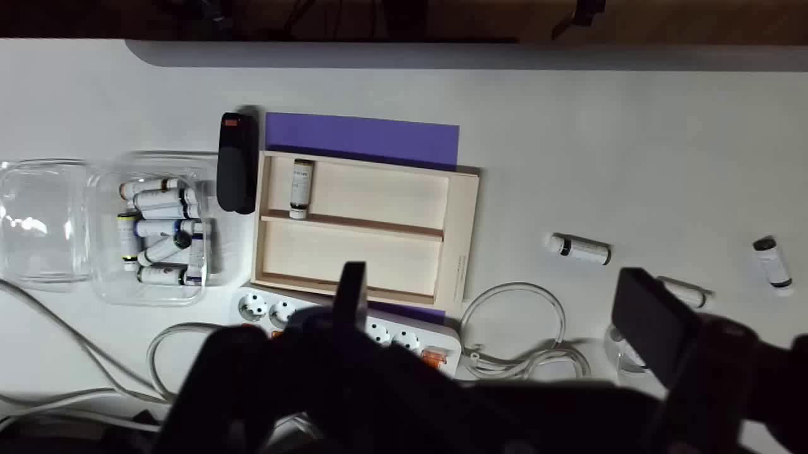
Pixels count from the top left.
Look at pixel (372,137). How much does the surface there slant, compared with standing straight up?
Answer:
approximately 90 deg
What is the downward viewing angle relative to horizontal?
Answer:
approximately 81 deg
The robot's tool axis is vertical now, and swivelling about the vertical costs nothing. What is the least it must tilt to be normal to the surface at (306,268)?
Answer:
approximately 1 deg
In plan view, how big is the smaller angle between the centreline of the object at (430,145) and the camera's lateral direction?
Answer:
approximately 5 deg
